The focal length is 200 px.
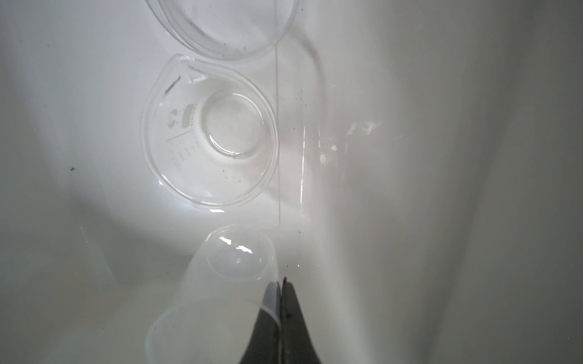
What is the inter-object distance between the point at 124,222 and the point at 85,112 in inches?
3.26

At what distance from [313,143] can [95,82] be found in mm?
157

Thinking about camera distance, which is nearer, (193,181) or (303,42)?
(303,42)

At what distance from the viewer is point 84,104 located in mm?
140

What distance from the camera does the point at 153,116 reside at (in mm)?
147

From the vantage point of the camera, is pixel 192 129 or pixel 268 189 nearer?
pixel 192 129

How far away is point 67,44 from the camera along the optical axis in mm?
129

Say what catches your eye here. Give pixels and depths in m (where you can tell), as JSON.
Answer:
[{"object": "dish", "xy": [227, 25], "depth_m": 0.134}, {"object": "marked beaker", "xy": [209, 133]}, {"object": "plain beaker", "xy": [220, 284]}]

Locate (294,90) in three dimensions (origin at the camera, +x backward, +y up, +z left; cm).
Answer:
(-15.2, 6.0, -1.0)

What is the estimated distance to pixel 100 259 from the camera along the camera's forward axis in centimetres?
17.8

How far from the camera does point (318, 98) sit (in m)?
0.15

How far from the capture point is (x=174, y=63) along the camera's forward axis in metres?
0.14

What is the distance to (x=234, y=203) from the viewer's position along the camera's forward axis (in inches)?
6.89

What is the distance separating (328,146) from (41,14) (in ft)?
0.66

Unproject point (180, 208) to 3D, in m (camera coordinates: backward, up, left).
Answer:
(-0.171, -0.024, 0.084)

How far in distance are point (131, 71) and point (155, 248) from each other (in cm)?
13.3

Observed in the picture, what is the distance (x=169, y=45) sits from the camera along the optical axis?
135 mm
